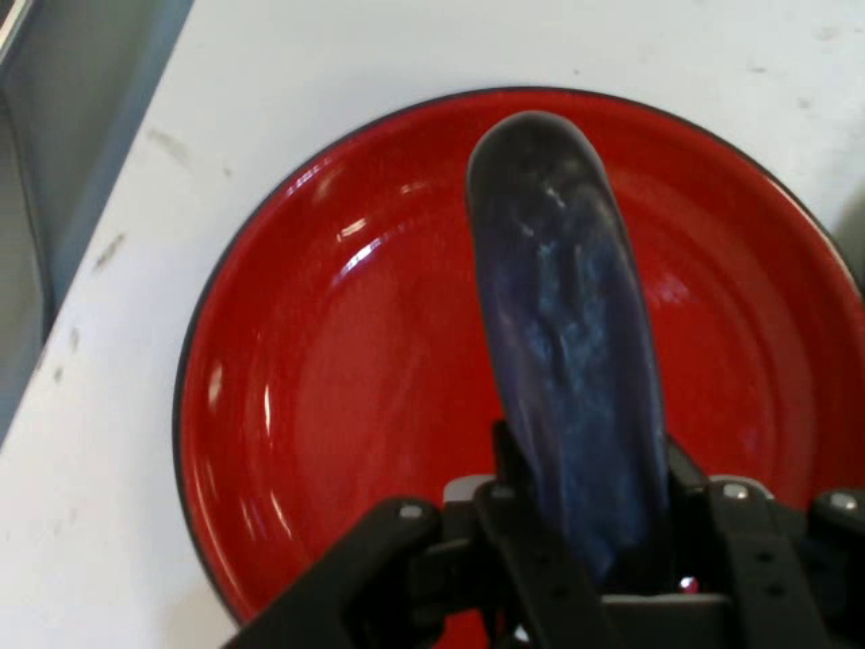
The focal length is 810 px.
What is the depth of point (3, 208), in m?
0.594
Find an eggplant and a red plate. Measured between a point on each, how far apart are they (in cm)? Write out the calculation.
Eggplant: pixel (575, 367), depth ≈ 15.0 cm
Red plate: pixel (339, 407), depth ≈ 31.7 cm
Offset in the image plane ≈ 6.7 cm
Depth offset = 31.7 - 15.0 = 16.7 cm
Distance = sqrt(offset in the image plane^2 + depth offset^2) = sqrt(6.7^2 + 16.7^2) = 18.0 cm
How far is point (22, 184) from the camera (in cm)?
59.9
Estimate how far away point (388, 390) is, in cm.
31.8
